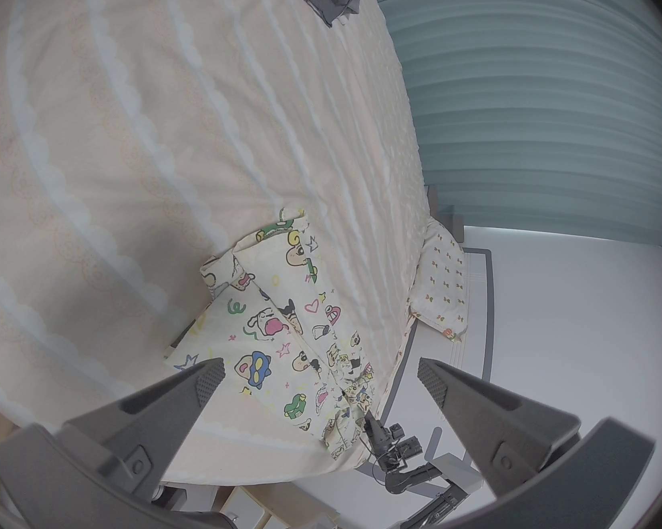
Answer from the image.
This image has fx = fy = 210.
<question>Please report the distance between the lens and the spot at pixel column 238, row 350. [centimeters] Roughly is fine. Tell me briefly.</question>
<answer>It's roughly 19 centimetres from the lens.</answer>
<question>Which object has the greater depth, the spot at pixel column 225, row 224 or the spot at pixel column 428, row 341? Tell me briefly.</question>
<answer>Farther: the spot at pixel column 428, row 341</answer>
<question>Distance of the spot at pixel column 225, row 224 relative to the spot at pixel column 331, row 176, in centimeters? Roughly is fine. Tell me briefly.</question>
<answer>Approximately 20 centimetres.</answer>
<question>Which has the lower depth value, the spot at pixel column 491, row 311 or the spot at pixel column 212, row 241? Tell me briefly.</question>
<answer>Closer: the spot at pixel column 212, row 241</answer>
<question>Now determine: the spot at pixel column 418, row 247 or the spot at pixel column 331, row 176, which is farther from the camera? Tell me briefly.</question>
<answer>It's the spot at pixel column 418, row 247.</answer>
<question>distance the spot at pixel column 212, row 241 and the spot at pixel column 428, row 341
[centimeters] Roughly is fine. Tell me briefly.</question>
<answer>Somewhere around 115 centimetres.</answer>
<question>Give me the direct distance from the spot at pixel column 418, row 247 to the spot at pixel column 238, row 350. [centimeters] Roughly is fine. Tell me briefly.</question>
<answer>Roughly 98 centimetres.</answer>
